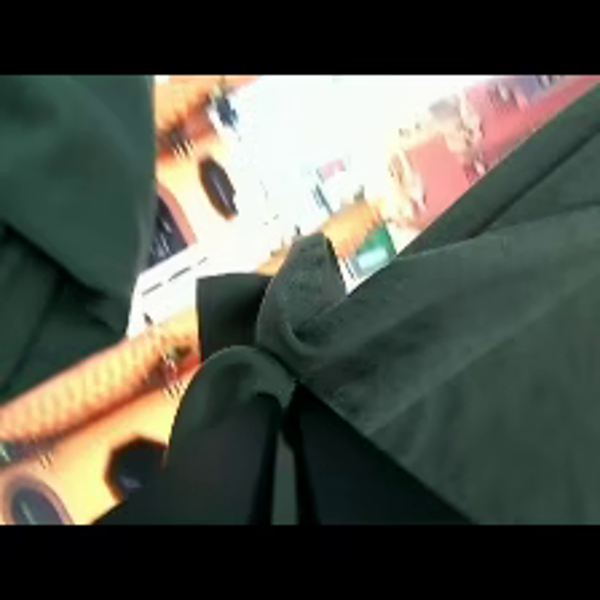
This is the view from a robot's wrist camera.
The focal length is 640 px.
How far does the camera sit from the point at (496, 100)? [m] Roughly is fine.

0.30 m

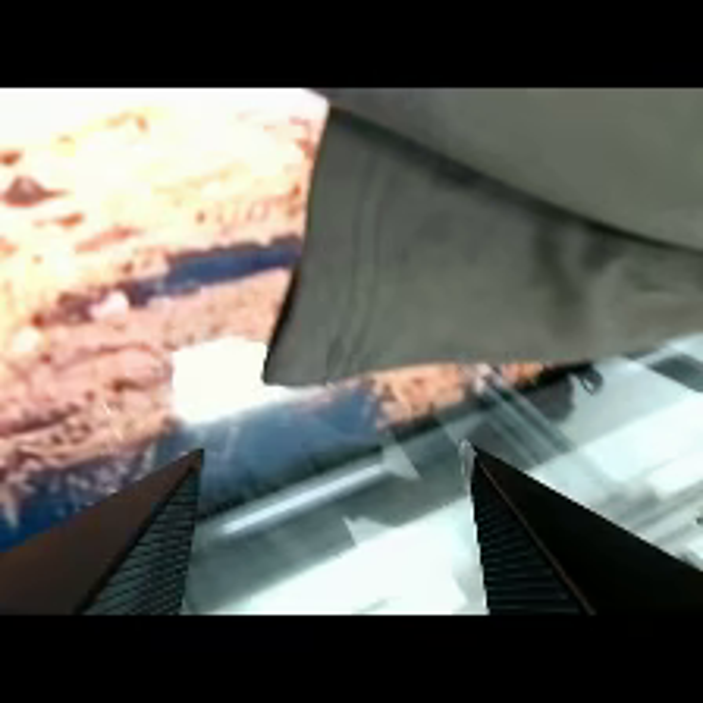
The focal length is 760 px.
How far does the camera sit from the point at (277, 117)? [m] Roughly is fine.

0.16 m

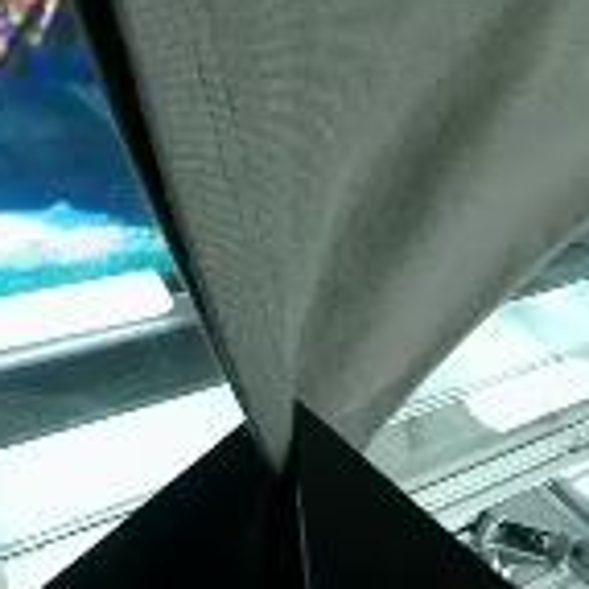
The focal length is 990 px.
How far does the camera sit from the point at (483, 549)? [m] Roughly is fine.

0.41 m

